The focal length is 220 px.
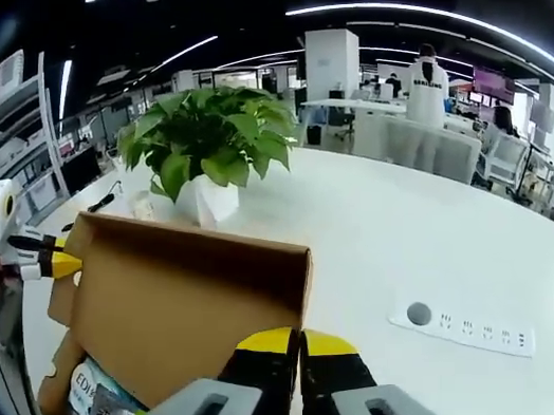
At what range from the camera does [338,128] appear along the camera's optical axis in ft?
13.236

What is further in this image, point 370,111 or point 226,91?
point 370,111

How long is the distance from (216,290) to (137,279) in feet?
0.300

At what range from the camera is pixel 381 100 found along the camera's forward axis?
4.130 meters

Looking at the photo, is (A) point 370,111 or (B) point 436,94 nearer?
(B) point 436,94

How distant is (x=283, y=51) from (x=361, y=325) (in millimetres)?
6269

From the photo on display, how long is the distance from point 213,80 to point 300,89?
261.1 cm

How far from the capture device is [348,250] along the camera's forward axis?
0.380 m

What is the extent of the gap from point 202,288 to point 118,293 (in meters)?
0.105

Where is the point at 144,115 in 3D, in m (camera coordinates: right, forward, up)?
(-0.228, 0.310, 0.160)

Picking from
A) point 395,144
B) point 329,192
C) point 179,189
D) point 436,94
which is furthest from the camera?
point 436,94

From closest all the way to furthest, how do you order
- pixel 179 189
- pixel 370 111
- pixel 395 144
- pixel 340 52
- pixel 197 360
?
pixel 197 360 < pixel 179 189 < pixel 395 144 < pixel 370 111 < pixel 340 52

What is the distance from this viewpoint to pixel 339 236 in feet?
1.370

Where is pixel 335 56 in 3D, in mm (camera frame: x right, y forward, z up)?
(1234, 4115, 3492)

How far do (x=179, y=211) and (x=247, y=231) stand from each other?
0.766 feet

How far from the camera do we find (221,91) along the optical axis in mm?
365

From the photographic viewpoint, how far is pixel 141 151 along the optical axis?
0.369 metres

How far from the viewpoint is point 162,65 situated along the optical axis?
184.27 inches

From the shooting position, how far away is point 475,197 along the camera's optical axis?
494mm

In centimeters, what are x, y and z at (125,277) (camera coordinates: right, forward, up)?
(-15.8, 18.2, -6.7)

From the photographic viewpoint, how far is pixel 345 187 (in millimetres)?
588

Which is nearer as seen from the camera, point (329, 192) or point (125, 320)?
point (125, 320)

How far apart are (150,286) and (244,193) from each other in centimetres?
45.0
